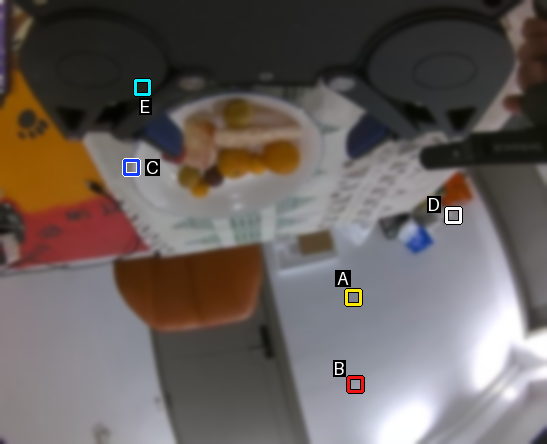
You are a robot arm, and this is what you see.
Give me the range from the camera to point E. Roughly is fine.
5 cm.
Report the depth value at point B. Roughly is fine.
148 cm.
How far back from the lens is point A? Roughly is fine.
176 cm.
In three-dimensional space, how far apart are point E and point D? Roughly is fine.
288 cm.
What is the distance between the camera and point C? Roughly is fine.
22 cm.
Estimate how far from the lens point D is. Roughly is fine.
214 cm.
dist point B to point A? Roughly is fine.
67 cm.
